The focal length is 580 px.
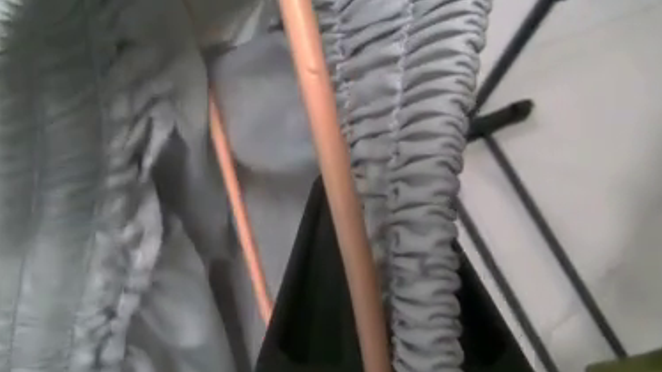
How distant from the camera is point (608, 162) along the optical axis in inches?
50.08

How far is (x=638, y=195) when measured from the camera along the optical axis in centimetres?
124.9

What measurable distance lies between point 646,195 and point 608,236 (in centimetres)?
14.6

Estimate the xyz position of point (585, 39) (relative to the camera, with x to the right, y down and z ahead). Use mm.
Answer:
(612, -352, 1387)

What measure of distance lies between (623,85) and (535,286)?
0.560 m

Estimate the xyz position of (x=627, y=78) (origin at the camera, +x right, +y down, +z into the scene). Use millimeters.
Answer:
(702, -253, 1359)

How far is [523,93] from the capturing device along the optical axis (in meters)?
1.312

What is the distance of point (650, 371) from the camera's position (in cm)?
64.5

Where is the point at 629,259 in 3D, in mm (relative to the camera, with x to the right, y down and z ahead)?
(623, 153, 1191)

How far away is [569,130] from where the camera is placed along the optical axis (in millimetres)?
1289

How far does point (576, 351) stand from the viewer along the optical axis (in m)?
1.100

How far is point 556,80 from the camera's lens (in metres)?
1.334

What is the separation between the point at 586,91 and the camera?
4.376 feet

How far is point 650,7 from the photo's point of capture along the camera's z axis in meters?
1.446
